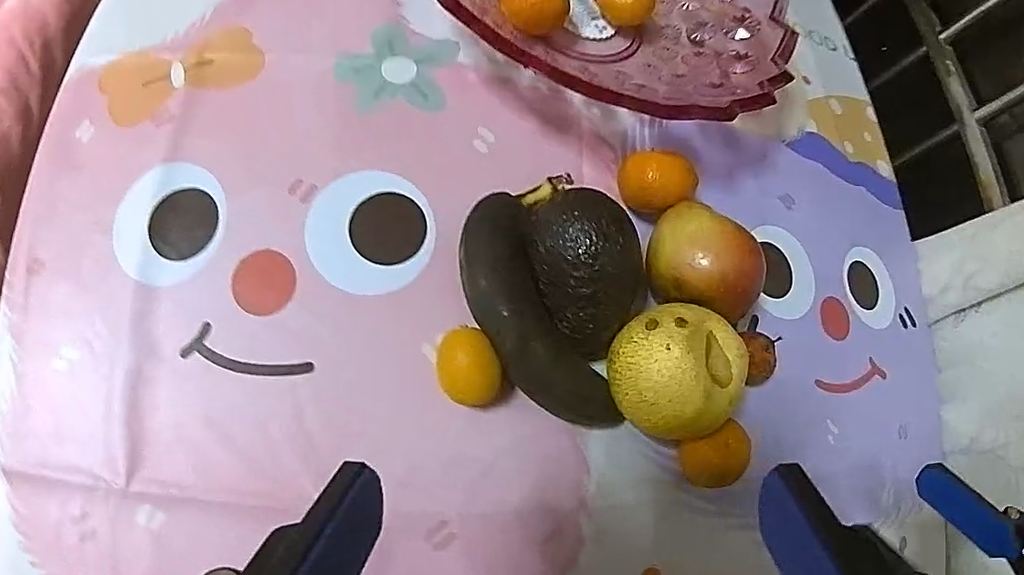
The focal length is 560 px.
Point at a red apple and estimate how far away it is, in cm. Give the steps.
Location: (706, 258)
Edges: (650, 241), (764, 278)
Span in the image = sqrt((764 - 650)**2 + (278 - 241)**2) = 120 px
Actual span ~ 6.4 cm
Depth = focal length * actual span / span in the image = 560 * 6.4 / 120 = 29.9 cm
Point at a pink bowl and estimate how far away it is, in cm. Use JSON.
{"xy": [712, 52], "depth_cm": 36.1}
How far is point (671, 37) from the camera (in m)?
0.38
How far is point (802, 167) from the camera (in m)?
0.41
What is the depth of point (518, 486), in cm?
27.4
